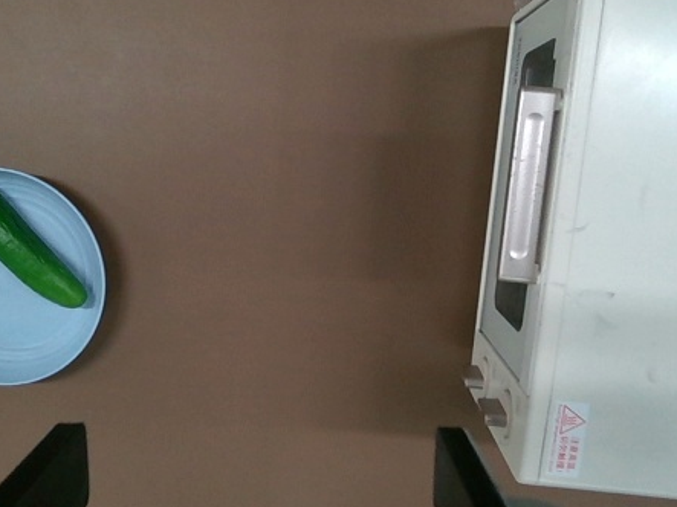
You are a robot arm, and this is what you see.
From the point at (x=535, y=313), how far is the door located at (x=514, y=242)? 5.1 cm
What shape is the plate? The plate is round.
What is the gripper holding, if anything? The gripper isn't holding anything.
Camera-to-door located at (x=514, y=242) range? 41.7 cm
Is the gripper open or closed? The gripper is open.
